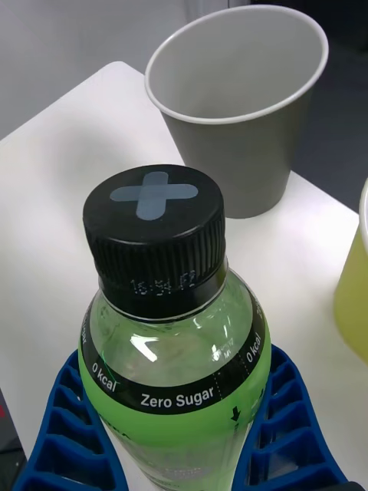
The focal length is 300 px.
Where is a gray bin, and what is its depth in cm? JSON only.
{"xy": [238, 130], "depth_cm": 31.1}
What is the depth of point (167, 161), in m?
0.609
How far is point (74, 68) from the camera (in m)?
1.564
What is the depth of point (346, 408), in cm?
36.0
